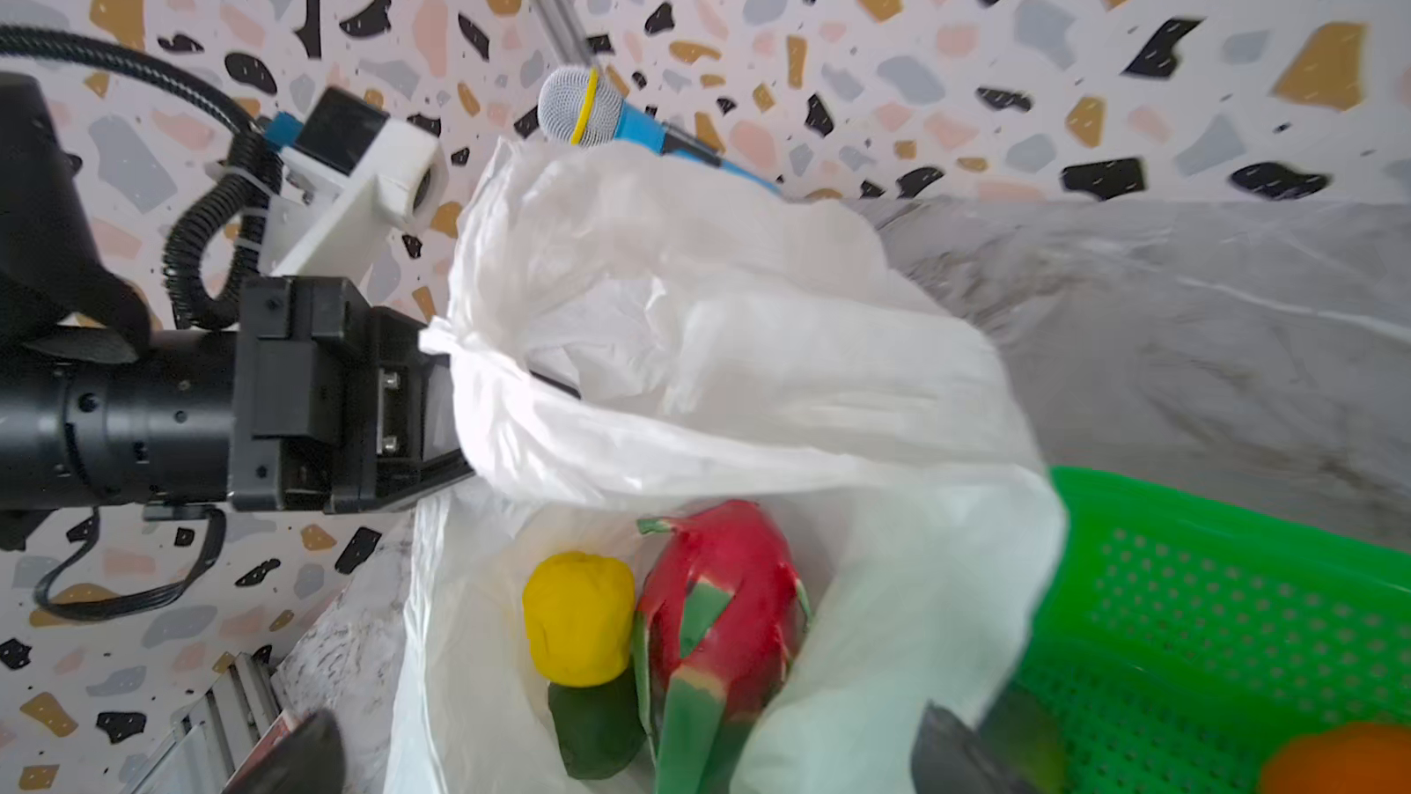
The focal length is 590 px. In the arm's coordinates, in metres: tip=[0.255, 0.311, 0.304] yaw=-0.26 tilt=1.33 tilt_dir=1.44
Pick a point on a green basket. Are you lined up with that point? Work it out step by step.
Green basket: pixel (1260, 610)
Spot straight below the gripper: below the picture
Gap right in the picture ≈ 0.176 m
Gap up in the picture ≈ 0.085 m
Picture right, in the arm's axes = (cos(yaw), sin(yaw)) = (cos(-0.26), sin(-0.26)) = (0.966, -0.257)
Picture up, in the arm's axes = (-sin(yaw), cos(yaw)) = (0.257, 0.966)
Move = gap right × picture right + gap up × picture up = 0.176 × (0.966, -0.257) + 0.085 × (0.257, 0.966) = (0.192, 0.037) m
Goal = tip + move = (0.255, 0.311) + (0.192, 0.037) = (0.447, 0.348) m
Distance to move = √(0.192² + 0.037²) = 0.196 m
Lined up (within 0.02 m)? 0.196 ≥ 0.02, so no
